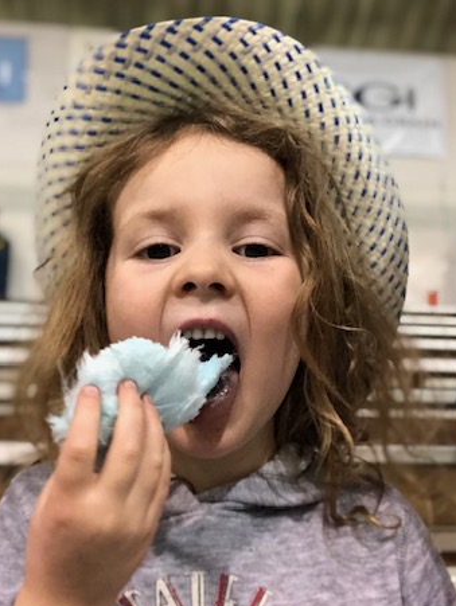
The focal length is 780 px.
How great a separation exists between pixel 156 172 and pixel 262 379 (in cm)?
24

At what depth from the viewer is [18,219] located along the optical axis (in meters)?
4.37

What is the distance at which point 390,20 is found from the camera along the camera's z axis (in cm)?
487

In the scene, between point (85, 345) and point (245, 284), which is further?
point (85, 345)

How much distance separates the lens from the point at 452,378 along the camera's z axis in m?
1.52

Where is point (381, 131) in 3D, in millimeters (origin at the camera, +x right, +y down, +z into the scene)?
(815, -915, 4150)

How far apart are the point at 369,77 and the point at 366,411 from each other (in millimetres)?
3440

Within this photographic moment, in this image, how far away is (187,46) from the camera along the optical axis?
823 mm

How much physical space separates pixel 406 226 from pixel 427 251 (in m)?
2.56

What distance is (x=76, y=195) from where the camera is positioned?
88 cm

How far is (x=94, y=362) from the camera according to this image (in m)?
0.58

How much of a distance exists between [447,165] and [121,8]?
7.25 feet

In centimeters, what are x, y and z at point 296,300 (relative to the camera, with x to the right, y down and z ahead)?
(7, 0, 77)

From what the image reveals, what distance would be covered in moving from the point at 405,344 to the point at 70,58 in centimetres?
372

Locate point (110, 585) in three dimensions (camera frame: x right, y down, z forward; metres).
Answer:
(-0.08, 0.20, 0.56)

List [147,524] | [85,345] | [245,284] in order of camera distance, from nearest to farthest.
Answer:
[147,524] < [245,284] < [85,345]

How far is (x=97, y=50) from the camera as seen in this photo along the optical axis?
0.86m

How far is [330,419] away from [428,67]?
151 inches

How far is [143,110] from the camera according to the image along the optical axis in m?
0.87

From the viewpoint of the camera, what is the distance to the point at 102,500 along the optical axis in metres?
0.53

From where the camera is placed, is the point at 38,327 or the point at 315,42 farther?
the point at 315,42

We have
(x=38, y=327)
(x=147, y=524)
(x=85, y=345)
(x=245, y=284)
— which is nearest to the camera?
(x=147, y=524)

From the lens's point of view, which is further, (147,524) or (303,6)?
(303,6)
